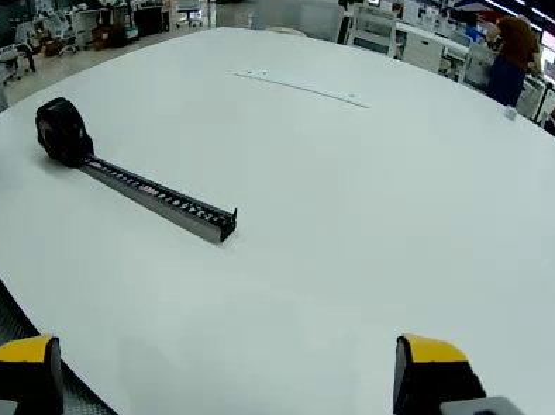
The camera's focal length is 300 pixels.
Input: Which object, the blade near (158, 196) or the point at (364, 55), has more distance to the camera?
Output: the point at (364, 55)
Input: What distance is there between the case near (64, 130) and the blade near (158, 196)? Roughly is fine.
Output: 6 inches
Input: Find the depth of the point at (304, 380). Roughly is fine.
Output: 7 inches
